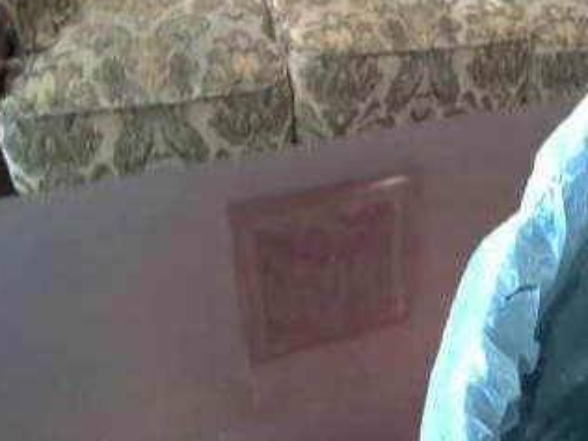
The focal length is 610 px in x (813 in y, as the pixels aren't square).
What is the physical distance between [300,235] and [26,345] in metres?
0.29

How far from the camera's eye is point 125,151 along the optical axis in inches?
47.86

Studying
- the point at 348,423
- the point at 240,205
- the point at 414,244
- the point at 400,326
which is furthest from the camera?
the point at 240,205

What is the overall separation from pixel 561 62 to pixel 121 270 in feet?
3.43

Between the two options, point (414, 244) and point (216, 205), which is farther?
point (216, 205)

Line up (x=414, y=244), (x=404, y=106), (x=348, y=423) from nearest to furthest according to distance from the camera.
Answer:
(x=348, y=423) → (x=414, y=244) → (x=404, y=106)

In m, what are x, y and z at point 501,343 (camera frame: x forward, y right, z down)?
(0.193, 0.069, 0.031)

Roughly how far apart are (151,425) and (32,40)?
867 millimetres

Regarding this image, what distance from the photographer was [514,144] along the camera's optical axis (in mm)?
875

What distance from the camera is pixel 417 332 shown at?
615 mm

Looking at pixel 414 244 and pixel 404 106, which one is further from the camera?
pixel 404 106

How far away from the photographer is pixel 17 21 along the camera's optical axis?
4.109 feet

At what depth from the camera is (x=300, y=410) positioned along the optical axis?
560mm

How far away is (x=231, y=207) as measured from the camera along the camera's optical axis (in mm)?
804

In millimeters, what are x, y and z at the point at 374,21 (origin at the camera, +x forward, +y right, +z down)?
(1274, 173, -310)

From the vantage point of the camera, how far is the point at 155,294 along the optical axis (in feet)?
2.29

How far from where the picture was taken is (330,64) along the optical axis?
48.70 inches

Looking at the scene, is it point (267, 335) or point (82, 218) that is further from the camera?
point (82, 218)

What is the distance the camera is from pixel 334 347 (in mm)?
613

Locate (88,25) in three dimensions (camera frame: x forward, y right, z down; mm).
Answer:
(1294, -385, -280)

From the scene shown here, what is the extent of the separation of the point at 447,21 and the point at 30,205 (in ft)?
2.79

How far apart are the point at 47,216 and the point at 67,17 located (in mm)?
596

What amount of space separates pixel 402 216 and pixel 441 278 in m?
0.11
